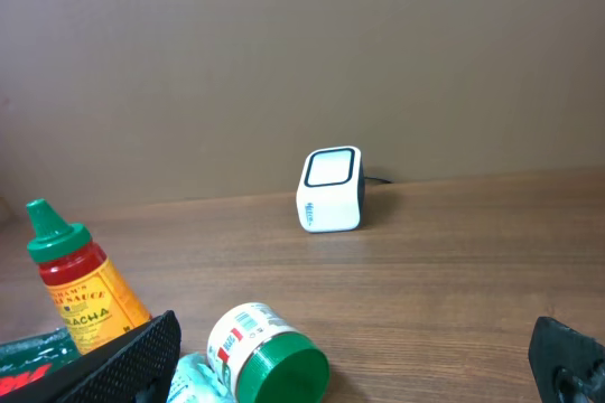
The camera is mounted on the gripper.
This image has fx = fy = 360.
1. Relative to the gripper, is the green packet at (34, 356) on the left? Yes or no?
Yes.
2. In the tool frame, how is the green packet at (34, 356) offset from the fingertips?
32.2 centimetres left, 22.1 centimetres down and 18.9 centimetres forward.
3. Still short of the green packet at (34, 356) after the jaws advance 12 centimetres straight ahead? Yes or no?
Yes.
